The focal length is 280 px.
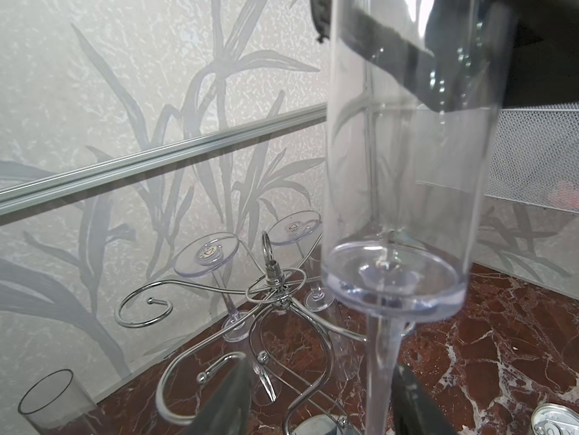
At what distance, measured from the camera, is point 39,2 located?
1.502ft

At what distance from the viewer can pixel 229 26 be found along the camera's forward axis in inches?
24.26

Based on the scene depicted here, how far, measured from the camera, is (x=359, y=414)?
45.3cm

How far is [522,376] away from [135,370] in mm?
764

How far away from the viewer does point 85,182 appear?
50.9 centimetres

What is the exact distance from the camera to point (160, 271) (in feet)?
2.149

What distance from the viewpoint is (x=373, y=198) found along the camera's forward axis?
0.243ft

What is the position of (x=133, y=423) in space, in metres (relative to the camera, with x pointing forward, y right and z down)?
(0.540, -0.277, 0.347)

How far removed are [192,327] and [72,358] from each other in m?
0.224

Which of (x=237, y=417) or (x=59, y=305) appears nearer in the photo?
(x=237, y=417)

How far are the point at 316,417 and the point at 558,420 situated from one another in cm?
33.2

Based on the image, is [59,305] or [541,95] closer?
[541,95]

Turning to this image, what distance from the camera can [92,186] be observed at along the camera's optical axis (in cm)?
54.9

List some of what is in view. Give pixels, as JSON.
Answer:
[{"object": "wine glass", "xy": [410, 163]}]

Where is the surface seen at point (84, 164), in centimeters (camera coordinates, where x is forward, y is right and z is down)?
(53.3, -35.2, -8.6)

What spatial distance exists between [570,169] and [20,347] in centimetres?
104.5

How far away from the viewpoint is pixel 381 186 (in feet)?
0.237

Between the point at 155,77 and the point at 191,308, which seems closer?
the point at 155,77
